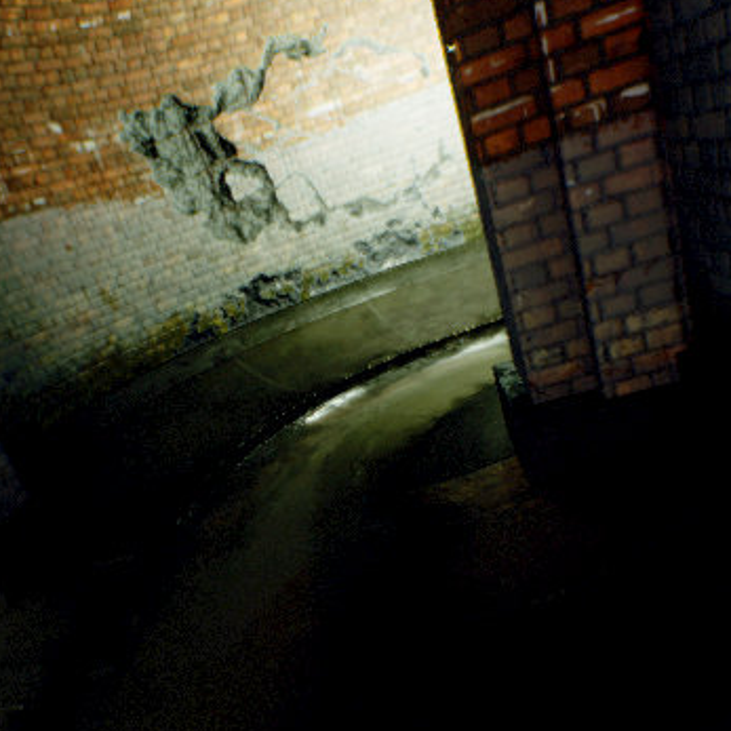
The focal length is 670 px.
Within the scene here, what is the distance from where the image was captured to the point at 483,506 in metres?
3.32

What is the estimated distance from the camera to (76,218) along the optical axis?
624 centimetres

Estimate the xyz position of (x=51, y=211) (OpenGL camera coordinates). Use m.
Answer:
(-2.78, 1.31, -6.03)

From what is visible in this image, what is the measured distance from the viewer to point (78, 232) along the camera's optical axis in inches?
246

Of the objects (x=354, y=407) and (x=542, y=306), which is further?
(x=354, y=407)

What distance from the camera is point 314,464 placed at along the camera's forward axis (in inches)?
194

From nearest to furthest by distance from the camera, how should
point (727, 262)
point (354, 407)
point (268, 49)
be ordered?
point (727, 262) → point (354, 407) → point (268, 49)

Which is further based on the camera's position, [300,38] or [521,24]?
[300,38]

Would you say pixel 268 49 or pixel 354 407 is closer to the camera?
pixel 354 407

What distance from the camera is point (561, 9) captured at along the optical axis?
2.67m

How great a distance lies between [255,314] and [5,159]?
2.82m

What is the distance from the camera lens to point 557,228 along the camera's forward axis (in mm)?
3026

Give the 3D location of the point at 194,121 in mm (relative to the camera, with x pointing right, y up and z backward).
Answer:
(-1730, 2386, -7070)

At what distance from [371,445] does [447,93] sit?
444 cm

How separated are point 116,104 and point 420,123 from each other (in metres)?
3.13

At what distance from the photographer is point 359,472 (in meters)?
4.54

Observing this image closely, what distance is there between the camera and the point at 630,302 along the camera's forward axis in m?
2.94

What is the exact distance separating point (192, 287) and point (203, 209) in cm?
80

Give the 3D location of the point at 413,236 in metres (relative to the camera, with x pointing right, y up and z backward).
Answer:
(0.53, 1.40, -8.01)

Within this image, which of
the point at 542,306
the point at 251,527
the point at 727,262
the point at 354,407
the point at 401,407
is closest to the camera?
the point at 727,262

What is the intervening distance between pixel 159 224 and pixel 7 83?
1.70 metres

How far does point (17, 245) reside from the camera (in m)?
5.68

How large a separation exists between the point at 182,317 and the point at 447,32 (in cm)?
470
